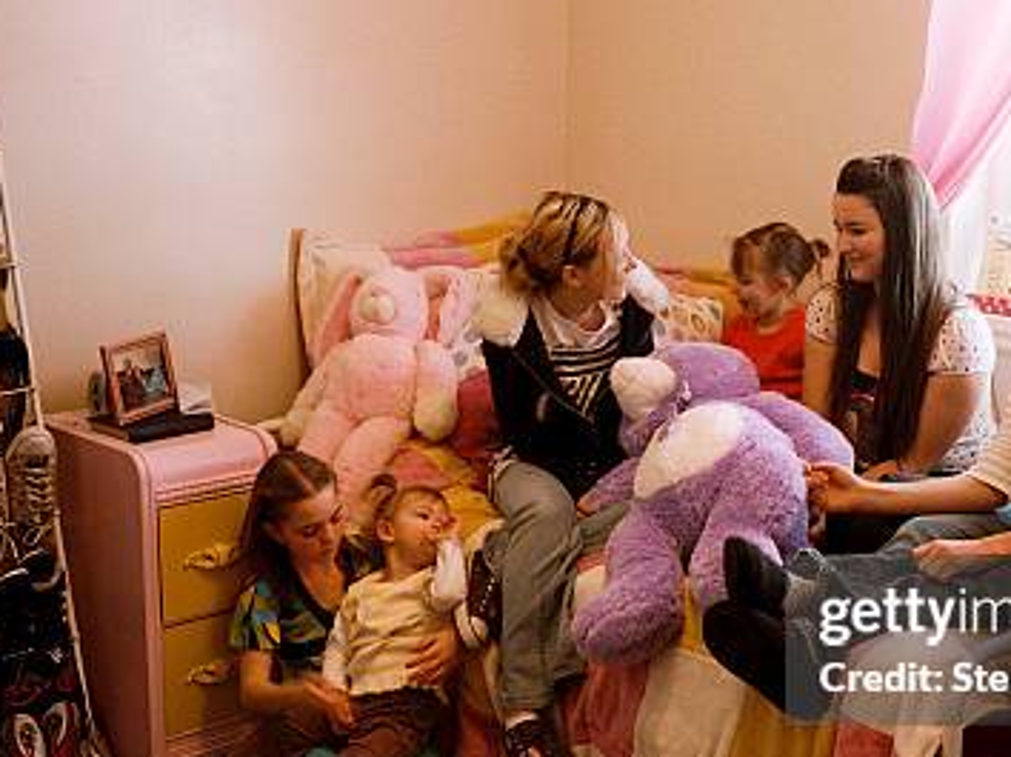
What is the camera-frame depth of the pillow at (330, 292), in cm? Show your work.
Edges: (308, 230), (309, 371)
Actual span parallel to the image plane: about 28.6 cm
Apparent span = sqrt((309 - 308)^2 + (371 - 230)^2) = 141 px
Focal length: about 1660 px
Distance from the camera = focal length * actual span / apparent span = 1660 * 28.6 / 141 = 336.7 cm
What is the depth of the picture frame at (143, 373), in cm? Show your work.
Edges: (126, 338), (144, 419)
Actual span parallel to the image plane: about 14.6 cm
Apparent span = sqrt((144 - 126)^2 + (419 - 338)^2) = 83 px
Distance from the camera = focal length * actual span / apparent span = 1660 * 14.6 / 83 = 292.0 cm
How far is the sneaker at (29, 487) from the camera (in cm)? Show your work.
Edges: (31, 424), (30, 551)
Actual span parallel to the image plane: about 21.1 cm
Apparent span = sqrt((31 - 30)^2 + (551 - 424)^2) = 127 px
Distance from the camera = focal length * actual span / apparent span = 1660 * 21.1 / 127 = 275.8 cm
